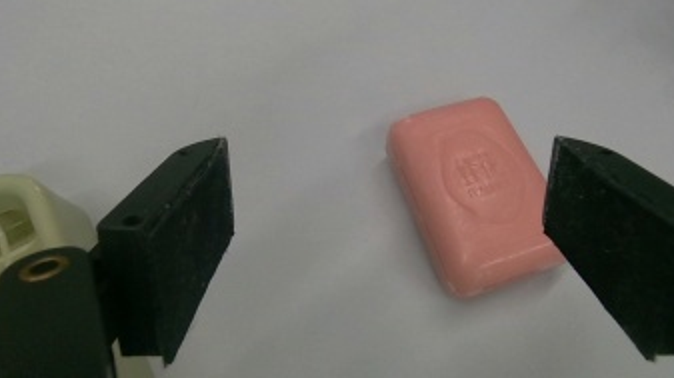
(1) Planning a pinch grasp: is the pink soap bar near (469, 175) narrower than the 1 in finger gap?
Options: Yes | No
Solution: No
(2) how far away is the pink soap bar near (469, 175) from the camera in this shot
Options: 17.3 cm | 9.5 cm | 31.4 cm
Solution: 17.3 cm
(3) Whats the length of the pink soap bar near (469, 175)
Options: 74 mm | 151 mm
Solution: 74 mm
